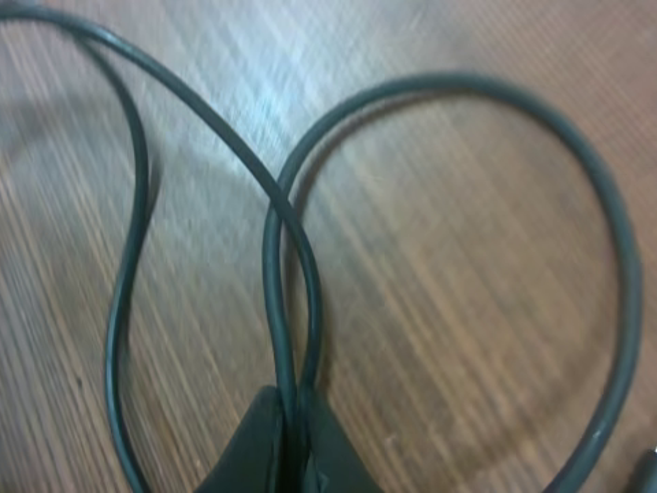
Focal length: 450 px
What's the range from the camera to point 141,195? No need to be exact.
0.12 m
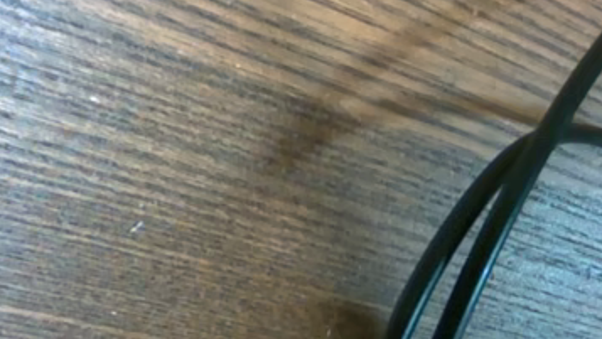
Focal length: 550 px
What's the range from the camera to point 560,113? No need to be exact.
0.09 m
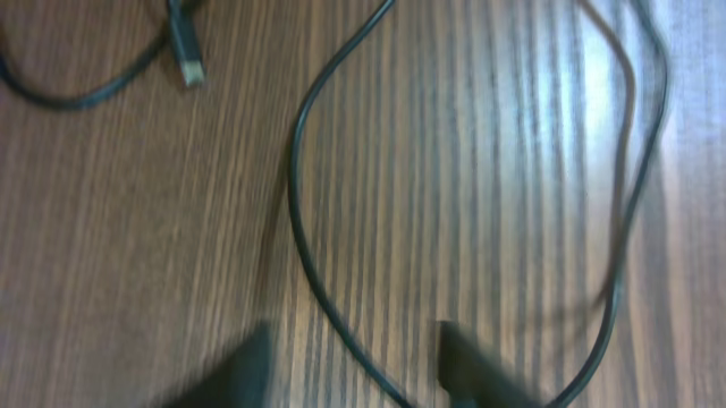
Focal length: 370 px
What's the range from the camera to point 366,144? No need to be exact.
0.14 m
